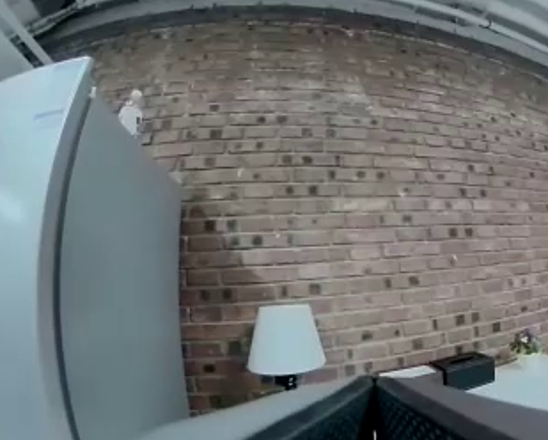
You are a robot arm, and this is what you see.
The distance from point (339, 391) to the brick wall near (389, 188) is 39 inches.
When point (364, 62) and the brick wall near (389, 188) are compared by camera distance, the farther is point (364, 62).
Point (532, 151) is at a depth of 38 inches.
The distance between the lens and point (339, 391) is 3 inches.
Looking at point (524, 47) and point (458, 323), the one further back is point (524, 47).
